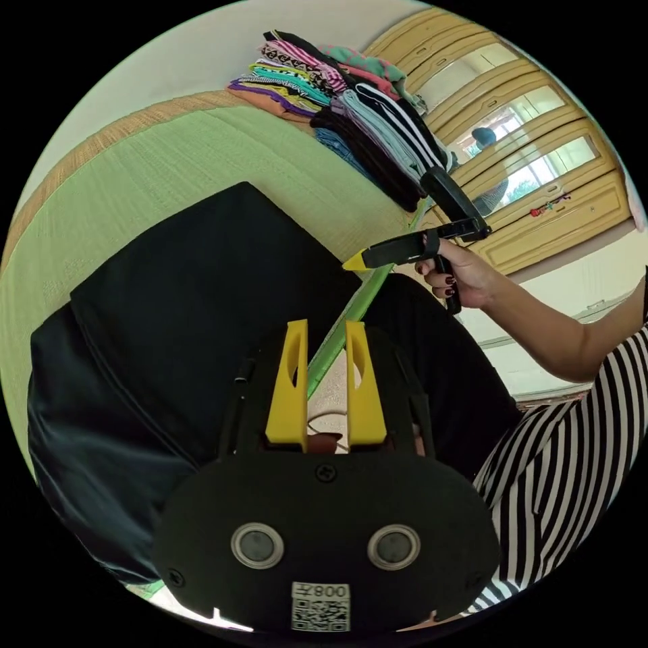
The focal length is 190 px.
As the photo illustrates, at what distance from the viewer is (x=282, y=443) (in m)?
0.062

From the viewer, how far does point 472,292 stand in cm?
20.7

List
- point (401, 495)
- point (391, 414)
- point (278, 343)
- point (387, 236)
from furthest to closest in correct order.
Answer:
1. point (387, 236)
2. point (278, 343)
3. point (391, 414)
4. point (401, 495)

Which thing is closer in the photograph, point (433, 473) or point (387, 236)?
point (433, 473)

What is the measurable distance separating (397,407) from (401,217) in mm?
624

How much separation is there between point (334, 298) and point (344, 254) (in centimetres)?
11.5

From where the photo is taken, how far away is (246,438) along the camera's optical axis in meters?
0.061

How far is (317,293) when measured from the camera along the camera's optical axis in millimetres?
290

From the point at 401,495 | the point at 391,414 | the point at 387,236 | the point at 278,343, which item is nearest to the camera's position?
the point at 401,495

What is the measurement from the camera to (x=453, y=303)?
0.230 m

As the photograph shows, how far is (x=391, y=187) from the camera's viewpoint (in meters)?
0.501

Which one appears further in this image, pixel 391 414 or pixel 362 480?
pixel 391 414

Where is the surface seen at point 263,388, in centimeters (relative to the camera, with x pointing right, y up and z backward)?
(-2.9, -2.5, -8.0)

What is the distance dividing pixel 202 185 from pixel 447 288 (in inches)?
18.32

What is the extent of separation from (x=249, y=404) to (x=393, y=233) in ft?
1.720

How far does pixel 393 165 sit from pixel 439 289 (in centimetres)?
51.4

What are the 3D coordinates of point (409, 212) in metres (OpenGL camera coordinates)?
(0.286, 0.417, -0.554)

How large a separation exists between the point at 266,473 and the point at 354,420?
1.46 inches

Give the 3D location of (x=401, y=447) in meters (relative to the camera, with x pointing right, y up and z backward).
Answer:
(0.026, -0.042, -0.058)

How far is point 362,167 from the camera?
0.481 meters

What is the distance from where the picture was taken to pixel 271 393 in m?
0.078

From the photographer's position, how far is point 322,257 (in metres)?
0.313

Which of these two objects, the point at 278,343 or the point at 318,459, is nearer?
the point at 318,459
